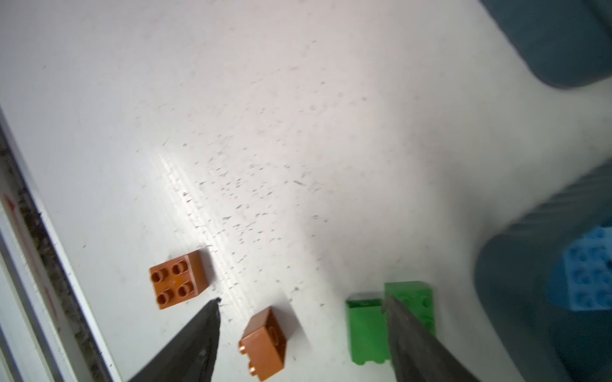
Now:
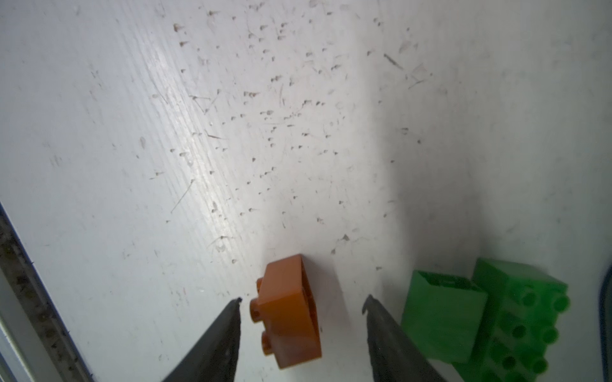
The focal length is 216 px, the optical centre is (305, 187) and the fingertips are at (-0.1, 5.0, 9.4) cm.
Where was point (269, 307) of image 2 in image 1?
[251, 343]
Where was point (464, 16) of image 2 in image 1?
[331, 152]
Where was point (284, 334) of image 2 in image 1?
[261, 358]
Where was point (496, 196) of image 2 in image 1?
[382, 241]
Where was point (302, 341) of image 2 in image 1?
[272, 360]
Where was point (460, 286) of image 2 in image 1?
[373, 305]
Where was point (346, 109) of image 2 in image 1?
[280, 213]
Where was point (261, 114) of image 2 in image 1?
[234, 227]
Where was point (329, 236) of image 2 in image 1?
[286, 290]
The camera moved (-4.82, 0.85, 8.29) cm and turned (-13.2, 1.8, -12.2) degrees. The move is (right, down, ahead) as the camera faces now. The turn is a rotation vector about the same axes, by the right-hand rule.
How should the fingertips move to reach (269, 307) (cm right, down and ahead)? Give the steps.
Same point in image 1: (251, 343)
Lens distortion: small, but non-square pixels can throw off triangulation
Depth by eye ~ 8.8 cm
Right of the camera ~ -1.4 cm
Down from the camera ~ 4.6 cm
Offset = (right, down, depth) - fingertips = (-1.4, 4.6, 8.8) - (-0.1, 5.0, 9.4) = (-1.3, -0.4, -0.6) cm
Is that point where the fingertips would close? yes
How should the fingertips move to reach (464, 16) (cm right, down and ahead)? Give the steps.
Same point in image 1: (331, 152)
Lens distortion: small
With the camera's turn undone = (331, 152) rotated by (13.2, -1.8, 12.2) degrees = (338, 105)
Shift in x = 338 - 464 = -126 px
Pixels from centre = 338 - 305 = 33 px
Depth = (focal length * move right - pixels from centre * move ahead) / shift = (216 * (-4.82) - 33 * 8.29) / (-126) = (-1041.12 - 273.57) / (-126) = -1314.69 / (-126) = 10.4 cm
Right of the camera ~ 7.7 cm
Down from the camera ~ -7.8 cm
Offset = (right, down, depth) - fingertips = (7.7, -7.8, 10.4) - (-0.1, 5.0, 9.4) = (7.8, -12.8, 1.0) cm
Is that point where the fingertips would close? no
